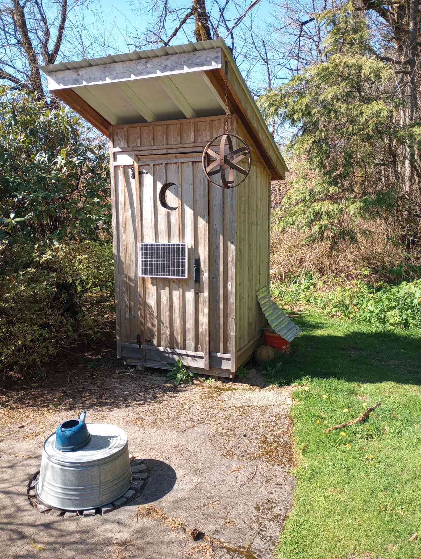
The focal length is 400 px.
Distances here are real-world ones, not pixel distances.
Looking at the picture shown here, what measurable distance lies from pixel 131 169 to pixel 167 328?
210 cm

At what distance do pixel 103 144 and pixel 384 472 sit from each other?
7206 millimetres

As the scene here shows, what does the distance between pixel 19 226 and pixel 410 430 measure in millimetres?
4999

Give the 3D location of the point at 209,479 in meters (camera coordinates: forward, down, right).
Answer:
(3.13, 1.55, -0.01)

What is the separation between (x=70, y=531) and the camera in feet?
8.30

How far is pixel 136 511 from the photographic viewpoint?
2.72 m

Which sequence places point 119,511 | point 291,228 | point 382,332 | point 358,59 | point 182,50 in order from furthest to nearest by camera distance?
point 291,228 → point 358,59 → point 382,332 → point 182,50 → point 119,511

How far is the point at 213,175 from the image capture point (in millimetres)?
4504

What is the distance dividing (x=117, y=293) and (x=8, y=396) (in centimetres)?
177

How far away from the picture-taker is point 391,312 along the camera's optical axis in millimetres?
7750

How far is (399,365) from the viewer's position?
5.73m

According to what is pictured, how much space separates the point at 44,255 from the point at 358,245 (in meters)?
7.28

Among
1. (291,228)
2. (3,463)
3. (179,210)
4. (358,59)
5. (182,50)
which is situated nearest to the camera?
(3,463)

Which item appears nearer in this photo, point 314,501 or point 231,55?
point 314,501

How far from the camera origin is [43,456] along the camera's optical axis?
2.79m

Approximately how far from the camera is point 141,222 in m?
5.22

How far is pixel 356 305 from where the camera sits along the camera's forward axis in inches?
332

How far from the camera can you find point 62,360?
5711 millimetres

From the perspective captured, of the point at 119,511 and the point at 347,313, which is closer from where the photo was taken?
the point at 119,511

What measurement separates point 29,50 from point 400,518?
45.8 ft

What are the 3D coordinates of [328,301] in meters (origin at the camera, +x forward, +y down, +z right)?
(8.86, 0.48, 2.58)

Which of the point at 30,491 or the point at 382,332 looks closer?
the point at 30,491

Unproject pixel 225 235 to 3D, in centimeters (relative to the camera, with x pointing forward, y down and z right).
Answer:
(482, -52, 18)
